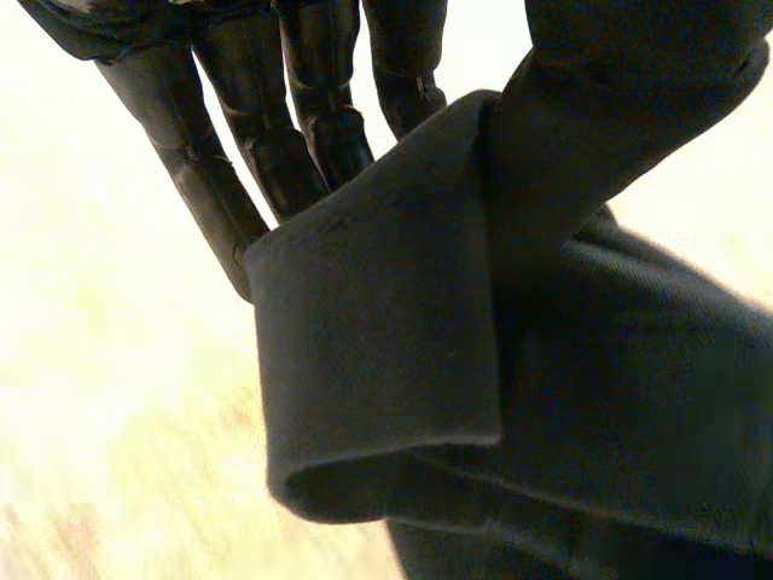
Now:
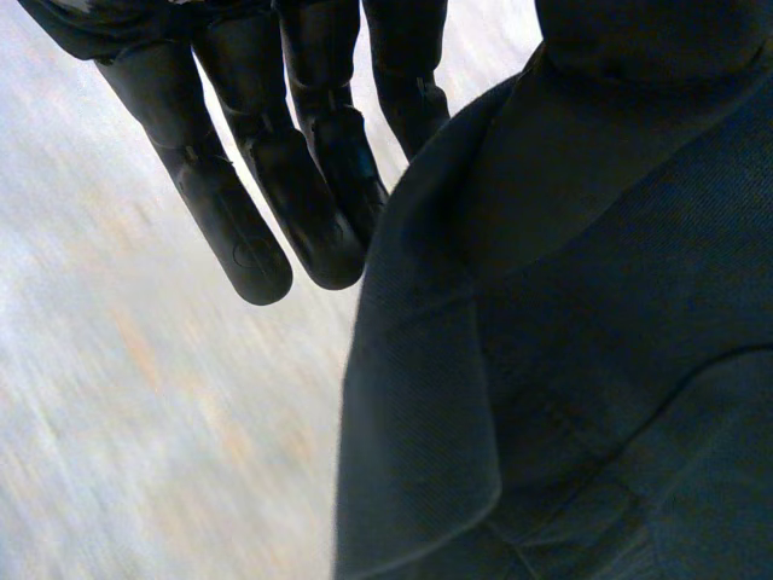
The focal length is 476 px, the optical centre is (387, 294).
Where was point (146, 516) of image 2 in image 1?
[96, 455]
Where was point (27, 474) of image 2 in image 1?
out of view
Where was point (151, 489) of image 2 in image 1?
[101, 431]
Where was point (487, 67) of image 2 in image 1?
[452, 36]
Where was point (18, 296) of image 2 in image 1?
out of view
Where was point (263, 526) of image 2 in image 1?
[210, 467]
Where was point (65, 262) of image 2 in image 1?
[9, 203]
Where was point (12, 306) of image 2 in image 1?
out of view
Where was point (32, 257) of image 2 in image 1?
out of view
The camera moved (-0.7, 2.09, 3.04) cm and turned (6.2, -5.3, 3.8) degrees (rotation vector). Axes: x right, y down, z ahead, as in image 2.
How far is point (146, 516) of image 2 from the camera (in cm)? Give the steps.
Match in image 1: (96, 455)
Lens distortion: small
With the camera's turn undone = (96, 455) rotated by (-6.2, 5.3, -3.8) degrees = (155, 523)
Shift in x = 155 - 146 = 9 px, too small to triangulate
Depth ≈ 47.9 cm
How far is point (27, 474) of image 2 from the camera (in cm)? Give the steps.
Match in image 1: out of view, so can't triangulate
Depth ≈ 48.5 cm
